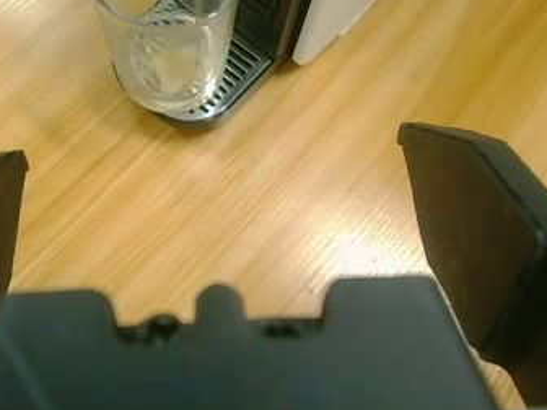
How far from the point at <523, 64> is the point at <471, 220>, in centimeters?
Around 31.6 centimeters, point to point.
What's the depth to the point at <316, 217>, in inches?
Somewhere near 11.8 inches.
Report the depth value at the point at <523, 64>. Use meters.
0.363 meters.
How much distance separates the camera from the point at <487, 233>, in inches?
Estimated at 3.6 inches.
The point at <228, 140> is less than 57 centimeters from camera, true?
Yes.
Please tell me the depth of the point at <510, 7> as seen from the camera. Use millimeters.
378 millimeters or so.
